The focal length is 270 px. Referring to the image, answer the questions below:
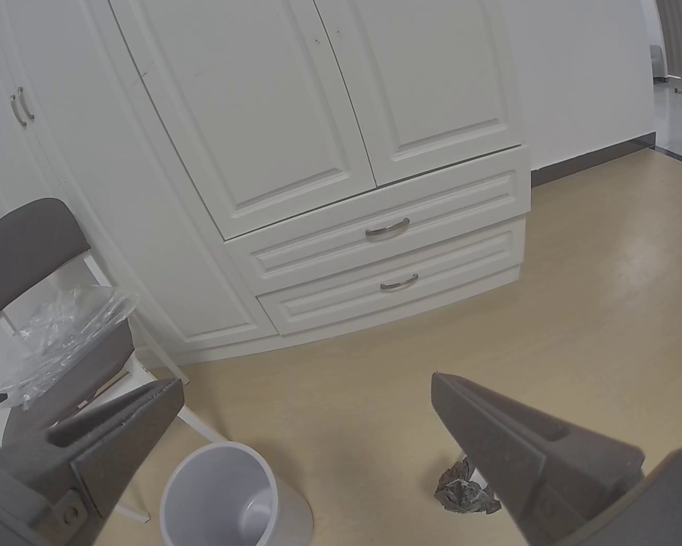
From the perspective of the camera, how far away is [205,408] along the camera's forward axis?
768 mm

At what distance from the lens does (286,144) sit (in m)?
0.524

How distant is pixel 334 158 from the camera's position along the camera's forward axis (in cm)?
55.5

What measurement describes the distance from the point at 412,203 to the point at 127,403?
0.636 m

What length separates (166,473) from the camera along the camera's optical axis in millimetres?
586

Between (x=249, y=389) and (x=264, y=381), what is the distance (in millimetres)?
58

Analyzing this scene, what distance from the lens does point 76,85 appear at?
0.351 metres

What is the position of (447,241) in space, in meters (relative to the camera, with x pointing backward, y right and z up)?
(-0.694, 0.281, 0.079)

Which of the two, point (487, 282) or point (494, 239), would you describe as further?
point (487, 282)

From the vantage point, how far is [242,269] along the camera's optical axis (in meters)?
0.682

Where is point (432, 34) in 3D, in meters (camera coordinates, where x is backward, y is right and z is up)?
(-0.415, 0.204, 0.470)

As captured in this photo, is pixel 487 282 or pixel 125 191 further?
pixel 487 282

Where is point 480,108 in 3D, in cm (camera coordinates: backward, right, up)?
(-51.1, 32.4, 35.4)

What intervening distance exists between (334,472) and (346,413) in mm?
151

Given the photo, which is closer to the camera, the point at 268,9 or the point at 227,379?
the point at 268,9

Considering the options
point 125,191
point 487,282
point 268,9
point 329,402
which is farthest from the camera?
point 487,282

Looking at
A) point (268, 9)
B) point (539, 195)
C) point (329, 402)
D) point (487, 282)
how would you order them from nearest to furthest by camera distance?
point (268, 9) < point (329, 402) < point (487, 282) < point (539, 195)

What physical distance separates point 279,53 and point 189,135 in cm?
26.0

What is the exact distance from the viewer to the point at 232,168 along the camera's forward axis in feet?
1.769

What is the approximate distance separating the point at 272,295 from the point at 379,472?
0.521 metres

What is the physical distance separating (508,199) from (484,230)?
10.1 cm

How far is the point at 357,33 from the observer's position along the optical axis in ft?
1.338

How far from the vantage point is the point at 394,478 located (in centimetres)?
50.9
